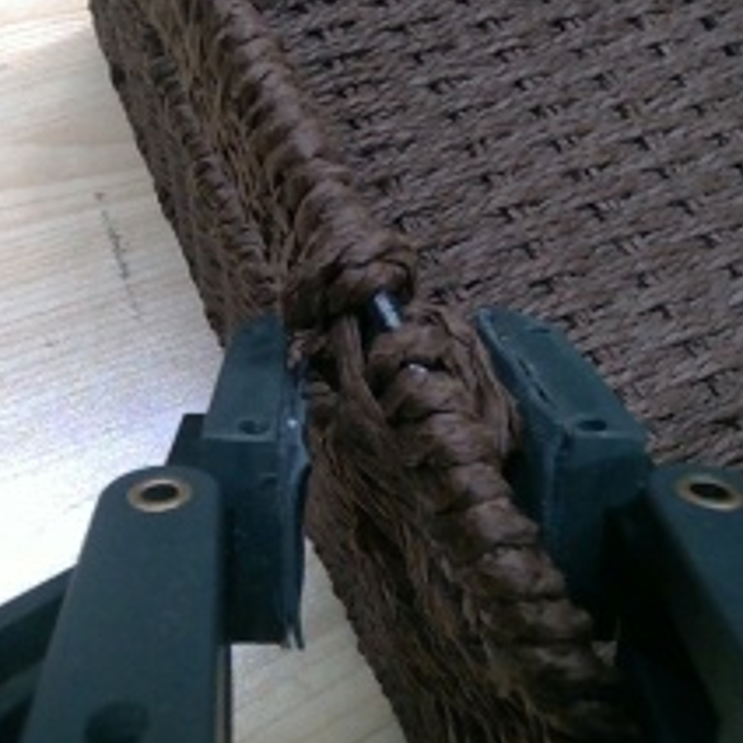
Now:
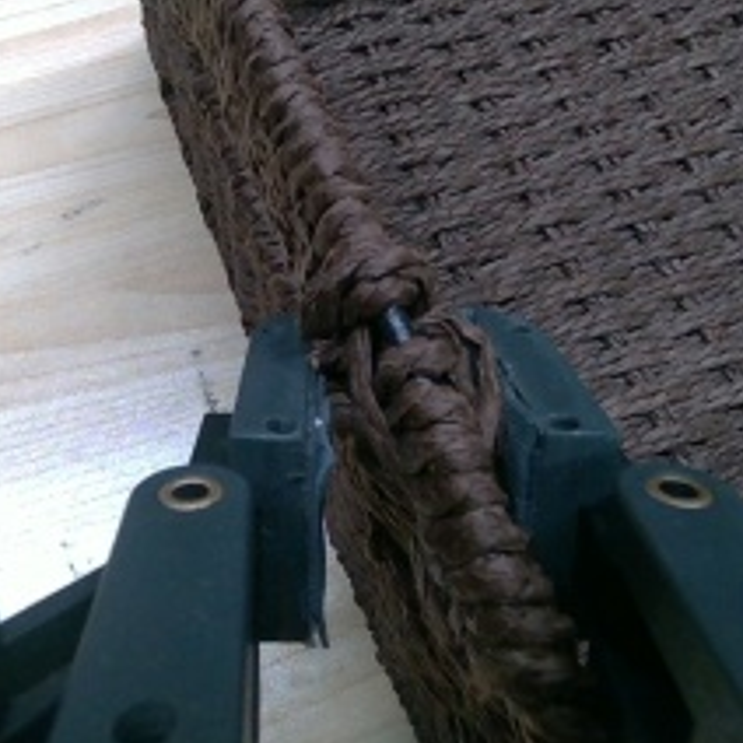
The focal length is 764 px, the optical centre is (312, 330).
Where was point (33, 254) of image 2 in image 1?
out of view
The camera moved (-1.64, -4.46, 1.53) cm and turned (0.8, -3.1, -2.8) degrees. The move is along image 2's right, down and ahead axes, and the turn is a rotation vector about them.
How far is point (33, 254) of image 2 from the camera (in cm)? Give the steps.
In image 1: out of view, so can't triangulate
Estimated depth: about 21.7 cm
